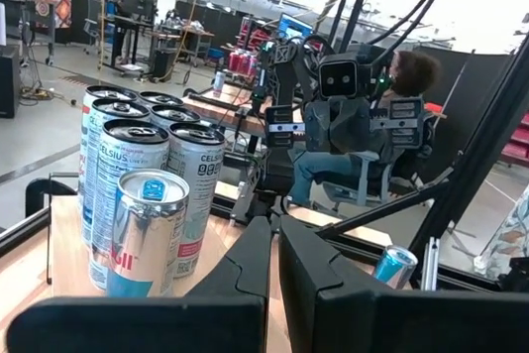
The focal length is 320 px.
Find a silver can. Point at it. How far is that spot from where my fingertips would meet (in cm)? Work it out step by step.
Where the fingertips would meet: at (271, 233), depth ≈ 11.0 cm
Silver can: at (150, 234), depth ≈ 22.7 cm
Ahead = object depth - fingertip depth = 22.7 - 11.0 = 11.7 cm
Right of the fingertips ≈ -7.5 cm
Down from the fingertips ≈ 2.2 cm
Total distance = √(ahead² + right² + down²) = √(11.7² + (-7.5)² + 2.2²) = 14.1 cm
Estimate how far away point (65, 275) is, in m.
0.314
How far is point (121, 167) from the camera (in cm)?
25.2
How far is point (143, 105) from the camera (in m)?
0.343
